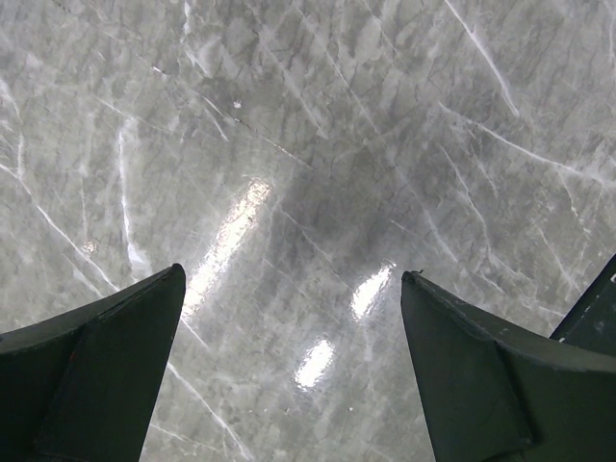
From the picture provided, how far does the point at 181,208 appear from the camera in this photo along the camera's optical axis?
0.249 meters

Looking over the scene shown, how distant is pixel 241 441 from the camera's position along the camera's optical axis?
26.9cm

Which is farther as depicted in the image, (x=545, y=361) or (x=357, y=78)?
(x=357, y=78)

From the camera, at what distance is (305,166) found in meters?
0.242

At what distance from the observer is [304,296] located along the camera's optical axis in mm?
253

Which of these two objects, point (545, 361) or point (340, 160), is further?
point (340, 160)

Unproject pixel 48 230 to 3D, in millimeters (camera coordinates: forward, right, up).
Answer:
(255, -177, 2)

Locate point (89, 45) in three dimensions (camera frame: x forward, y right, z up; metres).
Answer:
(0.238, -0.139, 0.120)

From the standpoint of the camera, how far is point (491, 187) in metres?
0.238

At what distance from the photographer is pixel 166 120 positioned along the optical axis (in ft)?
0.794

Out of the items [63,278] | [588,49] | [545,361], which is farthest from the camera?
[63,278]

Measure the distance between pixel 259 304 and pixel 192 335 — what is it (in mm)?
53

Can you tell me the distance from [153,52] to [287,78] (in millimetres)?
87

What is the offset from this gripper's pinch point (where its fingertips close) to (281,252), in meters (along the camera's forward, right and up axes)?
(0.100, -0.011, 0.005)

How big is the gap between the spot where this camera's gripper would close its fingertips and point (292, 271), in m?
0.102

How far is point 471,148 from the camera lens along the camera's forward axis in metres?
0.235

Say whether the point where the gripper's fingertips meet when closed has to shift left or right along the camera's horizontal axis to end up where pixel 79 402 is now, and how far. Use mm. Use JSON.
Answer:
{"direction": "left", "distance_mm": 44}

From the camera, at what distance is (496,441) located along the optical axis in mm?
75

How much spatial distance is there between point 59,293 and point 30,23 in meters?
0.177

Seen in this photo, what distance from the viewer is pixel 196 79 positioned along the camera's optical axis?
238 millimetres

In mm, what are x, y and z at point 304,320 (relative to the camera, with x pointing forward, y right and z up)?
(255, -1, -58)

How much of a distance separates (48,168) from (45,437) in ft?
0.755

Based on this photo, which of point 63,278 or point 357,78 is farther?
point 63,278

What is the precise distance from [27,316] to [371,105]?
27.7 cm

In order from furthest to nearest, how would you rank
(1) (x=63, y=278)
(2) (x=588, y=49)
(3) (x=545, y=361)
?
(1) (x=63, y=278) > (2) (x=588, y=49) > (3) (x=545, y=361)

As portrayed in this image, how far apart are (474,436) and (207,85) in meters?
0.231

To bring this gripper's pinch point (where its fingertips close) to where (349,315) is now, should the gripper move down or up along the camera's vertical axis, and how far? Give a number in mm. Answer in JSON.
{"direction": "down", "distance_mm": 37}
